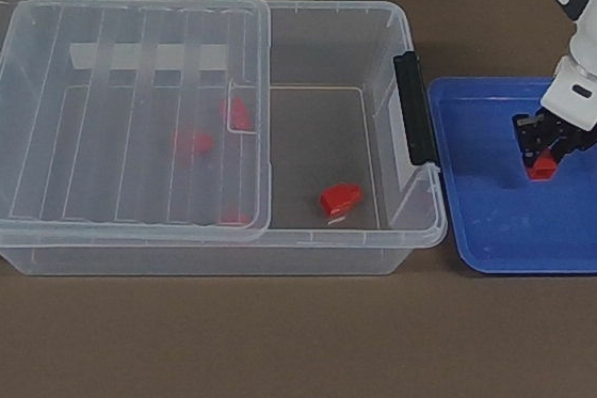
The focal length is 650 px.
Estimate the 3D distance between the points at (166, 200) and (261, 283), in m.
0.22
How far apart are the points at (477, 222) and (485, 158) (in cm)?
11.4
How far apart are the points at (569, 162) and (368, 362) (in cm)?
45.7
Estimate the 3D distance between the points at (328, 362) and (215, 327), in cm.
15.4
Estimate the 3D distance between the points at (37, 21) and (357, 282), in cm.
59.1
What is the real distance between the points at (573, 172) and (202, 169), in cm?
59.4
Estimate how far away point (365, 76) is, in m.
1.11
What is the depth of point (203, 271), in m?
0.91
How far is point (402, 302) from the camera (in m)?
0.90
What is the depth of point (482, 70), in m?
1.13
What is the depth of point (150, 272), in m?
0.91
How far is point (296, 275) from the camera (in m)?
0.91
